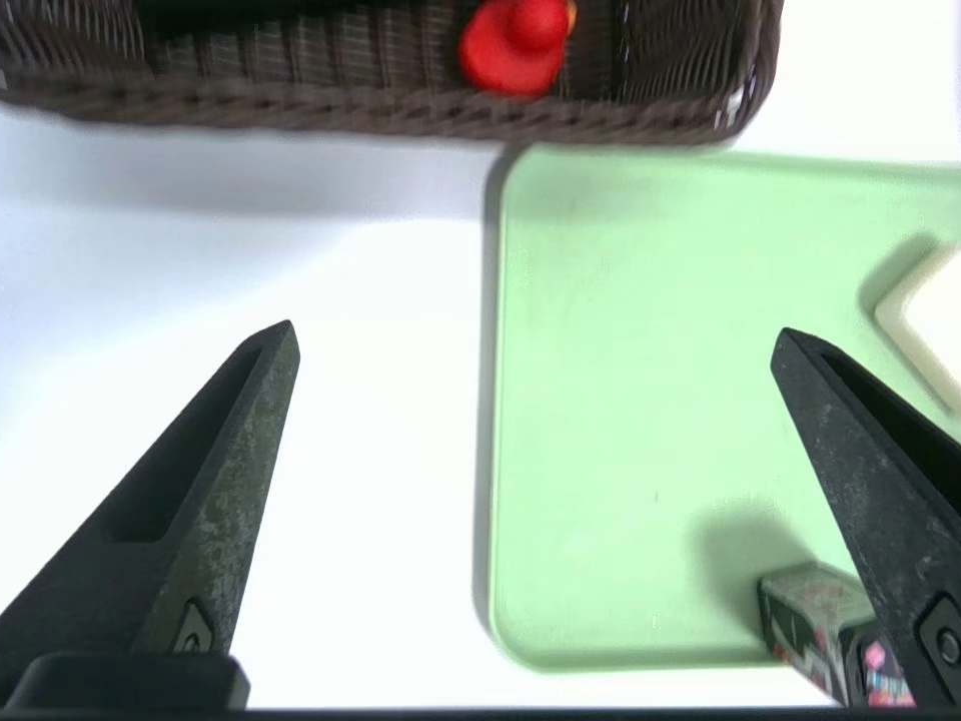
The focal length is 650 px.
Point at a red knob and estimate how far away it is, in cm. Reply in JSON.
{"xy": [512, 46], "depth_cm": 28.9}
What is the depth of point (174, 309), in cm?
31.3
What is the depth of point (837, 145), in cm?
35.0
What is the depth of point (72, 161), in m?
0.309
